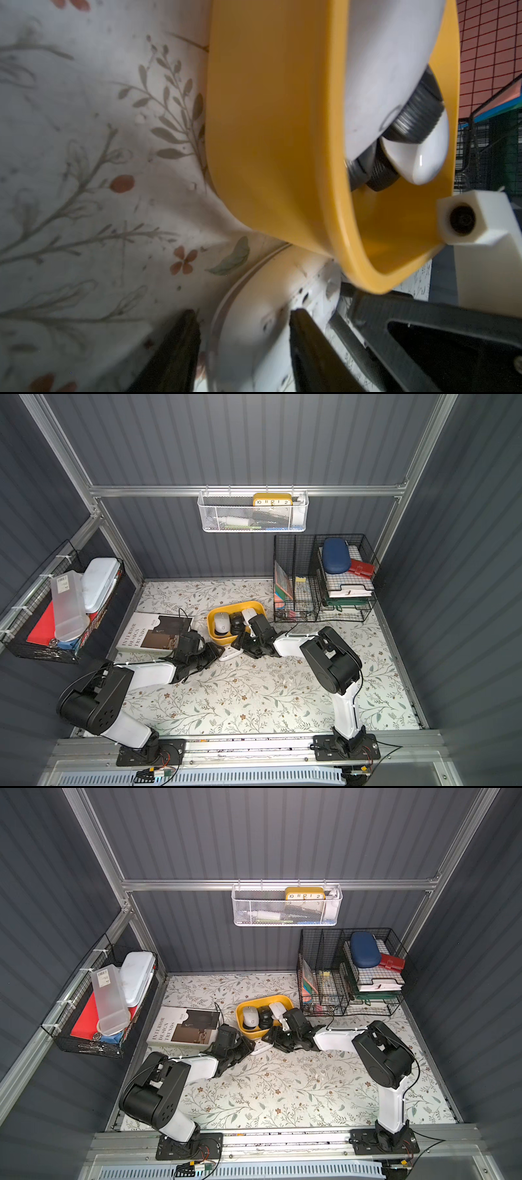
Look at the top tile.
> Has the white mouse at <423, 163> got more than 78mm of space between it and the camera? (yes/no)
Yes.
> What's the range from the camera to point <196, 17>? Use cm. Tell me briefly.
Point <196, 17> lies at roughly 9.0cm from the camera.
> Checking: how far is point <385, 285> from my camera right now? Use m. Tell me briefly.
The estimated depth of point <385, 285> from the camera is 0.070m.
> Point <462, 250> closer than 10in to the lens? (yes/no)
Yes.
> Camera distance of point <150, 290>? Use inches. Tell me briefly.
Point <150, 290> sits 3.2in from the camera.
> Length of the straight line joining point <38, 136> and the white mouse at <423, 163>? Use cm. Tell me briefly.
The distance separating point <38, 136> and the white mouse at <423, 163> is roughly 20.8cm.
